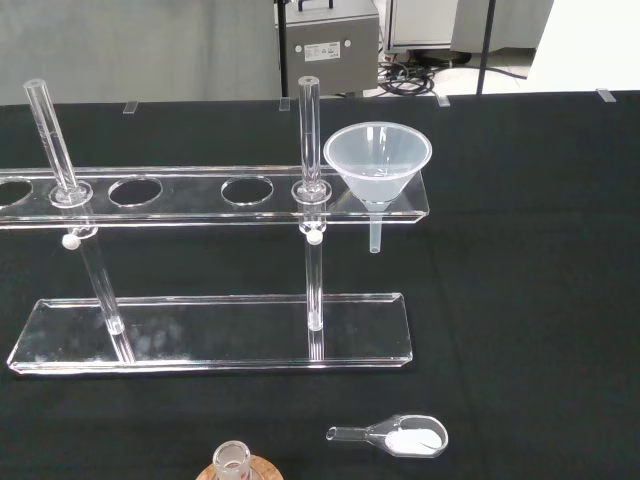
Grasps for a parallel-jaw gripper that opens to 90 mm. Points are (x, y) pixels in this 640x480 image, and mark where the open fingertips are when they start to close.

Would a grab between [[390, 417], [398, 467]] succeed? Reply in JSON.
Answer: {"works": true}

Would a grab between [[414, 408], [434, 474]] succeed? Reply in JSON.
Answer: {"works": true}

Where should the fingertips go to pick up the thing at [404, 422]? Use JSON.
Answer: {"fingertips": [[392, 414], [398, 470]]}

